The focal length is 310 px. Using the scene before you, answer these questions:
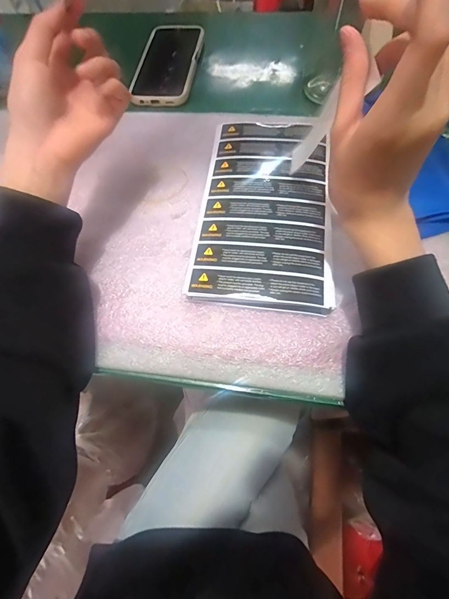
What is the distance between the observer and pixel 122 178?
363 mm

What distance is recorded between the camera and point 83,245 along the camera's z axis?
33.5 centimetres

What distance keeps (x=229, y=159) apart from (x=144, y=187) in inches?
4.01

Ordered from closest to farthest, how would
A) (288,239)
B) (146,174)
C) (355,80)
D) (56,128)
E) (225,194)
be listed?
(355,80)
(56,128)
(288,239)
(225,194)
(146,174)

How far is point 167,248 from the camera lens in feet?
1.063

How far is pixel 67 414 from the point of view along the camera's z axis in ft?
0.943

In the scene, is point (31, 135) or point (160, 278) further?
point (160, 278)

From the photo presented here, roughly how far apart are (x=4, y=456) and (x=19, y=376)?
0.206 ft

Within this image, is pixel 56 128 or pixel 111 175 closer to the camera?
pixel 56 128

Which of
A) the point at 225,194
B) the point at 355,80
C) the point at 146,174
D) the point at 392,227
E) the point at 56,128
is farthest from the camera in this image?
the point at 146,174

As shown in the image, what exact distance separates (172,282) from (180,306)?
2.8 centimetres

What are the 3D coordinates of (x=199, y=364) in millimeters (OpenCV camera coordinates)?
(-22, 57, 275)

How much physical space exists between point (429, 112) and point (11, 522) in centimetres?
39.6

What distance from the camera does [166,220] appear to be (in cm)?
34.0

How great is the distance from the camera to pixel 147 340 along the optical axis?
0.282 metres

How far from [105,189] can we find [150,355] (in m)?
0.207

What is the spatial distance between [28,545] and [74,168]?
0.314 meters

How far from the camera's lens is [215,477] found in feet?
1.238

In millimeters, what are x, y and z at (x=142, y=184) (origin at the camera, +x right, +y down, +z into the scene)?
(-94, -132, 360)

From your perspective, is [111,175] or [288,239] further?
[111,175]

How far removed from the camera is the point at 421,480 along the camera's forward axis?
0.252 m

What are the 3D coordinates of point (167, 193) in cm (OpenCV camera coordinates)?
(-6.5, -12.1, 35.5)

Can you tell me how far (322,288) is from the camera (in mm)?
275
